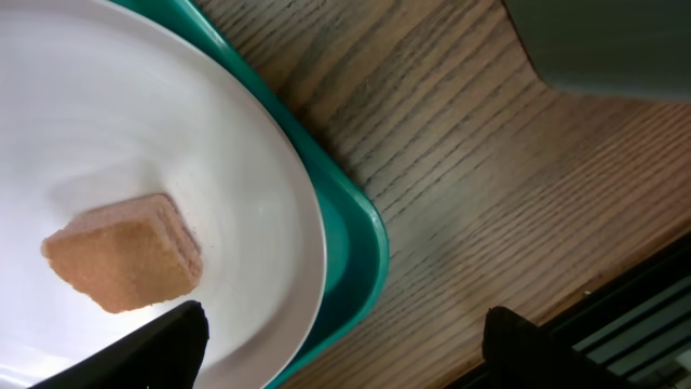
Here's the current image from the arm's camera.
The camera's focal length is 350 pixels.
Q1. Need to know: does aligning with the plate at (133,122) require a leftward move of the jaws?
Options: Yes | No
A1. Yes

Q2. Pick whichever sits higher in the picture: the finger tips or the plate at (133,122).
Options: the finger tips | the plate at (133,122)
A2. the plate at (133,122)

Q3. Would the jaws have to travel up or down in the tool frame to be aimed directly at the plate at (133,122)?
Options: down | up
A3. up

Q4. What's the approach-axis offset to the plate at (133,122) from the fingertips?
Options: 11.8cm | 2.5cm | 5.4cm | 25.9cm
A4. 5.4cm

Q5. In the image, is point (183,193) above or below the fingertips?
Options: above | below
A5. above

